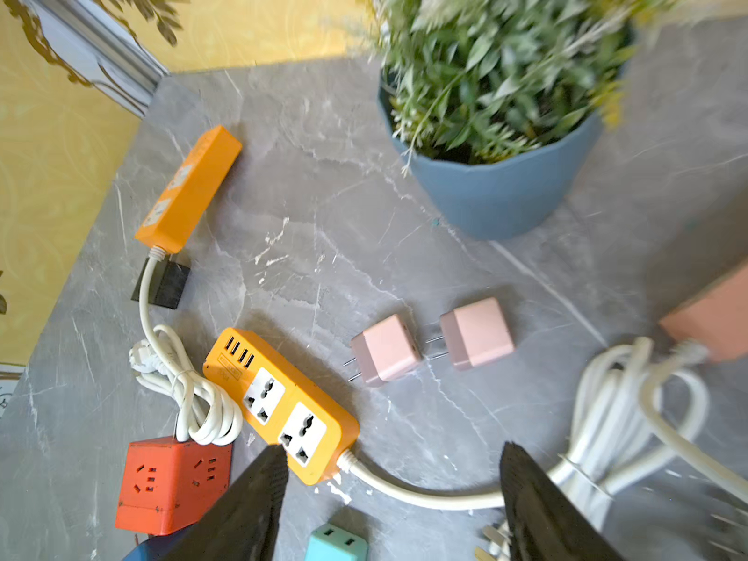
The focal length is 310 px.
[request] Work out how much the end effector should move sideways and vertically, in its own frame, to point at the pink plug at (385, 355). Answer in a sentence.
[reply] In gripper coordinates, pointing the fingers straight at the pink plug at (385, 355) calls for a shift of 0.1 cm left and 7.1 cm down.
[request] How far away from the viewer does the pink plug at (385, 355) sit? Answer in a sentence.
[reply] The camera sees the pink plug at (385, 355) at a depth of 24.8 cm.
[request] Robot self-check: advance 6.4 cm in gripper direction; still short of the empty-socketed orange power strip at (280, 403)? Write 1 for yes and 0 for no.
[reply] 1
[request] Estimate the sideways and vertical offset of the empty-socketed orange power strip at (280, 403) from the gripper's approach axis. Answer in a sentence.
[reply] In the gripper's frame, pointing the fingers straight at the empty-socketed orange power strip at (280, 403) calls for a shift of 8.9 cm left and 11.5 cm down.
